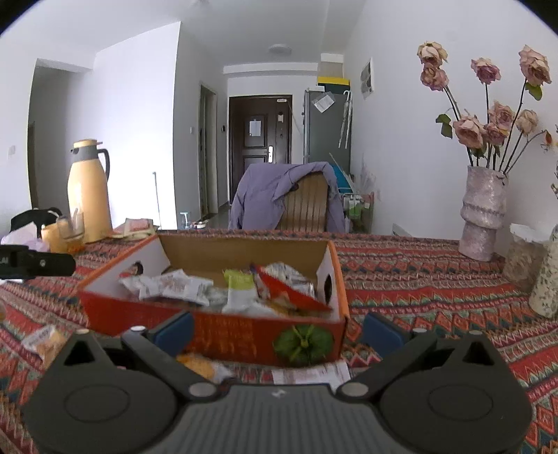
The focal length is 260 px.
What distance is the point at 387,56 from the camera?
1318 mm

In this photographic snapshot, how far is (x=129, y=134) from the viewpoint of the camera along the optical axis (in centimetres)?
242.0

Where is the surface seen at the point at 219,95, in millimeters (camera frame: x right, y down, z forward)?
(-1035, -2684, 3765)

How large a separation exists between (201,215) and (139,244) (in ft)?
11.319

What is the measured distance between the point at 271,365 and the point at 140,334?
197 millimetres

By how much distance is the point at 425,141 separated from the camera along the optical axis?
1.044m

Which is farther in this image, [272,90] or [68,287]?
[272,90]

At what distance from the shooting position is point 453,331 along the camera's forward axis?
288mm

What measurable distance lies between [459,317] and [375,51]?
2.191m

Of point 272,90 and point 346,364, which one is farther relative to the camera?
point 272,90

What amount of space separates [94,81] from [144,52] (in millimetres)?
810

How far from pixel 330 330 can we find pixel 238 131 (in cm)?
485.6

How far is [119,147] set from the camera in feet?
8.108

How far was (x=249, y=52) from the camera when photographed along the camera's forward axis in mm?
3112

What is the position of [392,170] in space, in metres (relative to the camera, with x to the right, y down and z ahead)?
(0.743, -0.540, 1.548)

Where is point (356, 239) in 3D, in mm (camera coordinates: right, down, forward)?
(200, -33, 663)

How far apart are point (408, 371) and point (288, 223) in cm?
120.9

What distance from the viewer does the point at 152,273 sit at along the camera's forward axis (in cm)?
42.2

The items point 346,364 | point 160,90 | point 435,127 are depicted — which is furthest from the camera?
point 160,90

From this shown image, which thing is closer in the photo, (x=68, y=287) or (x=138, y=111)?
(x=68, y=287)

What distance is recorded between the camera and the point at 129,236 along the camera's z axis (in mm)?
631

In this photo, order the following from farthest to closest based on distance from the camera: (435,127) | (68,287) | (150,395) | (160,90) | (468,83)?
(160,90) > (435,127) > (468,83) > (68,287) > (150,395)

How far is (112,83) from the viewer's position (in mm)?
2165
